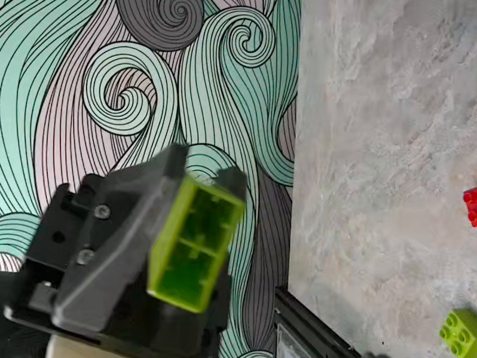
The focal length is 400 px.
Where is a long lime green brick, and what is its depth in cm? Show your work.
Location: (189, 250)
Edge pixels: (169, 303), (215, 185)
Size in the image = √((215 − 169)² + (303 − 185)²) = 127 px
Real size ≈ 3.8 cm
Depth = focal length × real size ÷ size in the image = 400 × 3.8 ÷ 127 = 12.0 cm
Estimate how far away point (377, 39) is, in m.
0.526
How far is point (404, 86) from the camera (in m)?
0.475
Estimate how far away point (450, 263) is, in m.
0.409
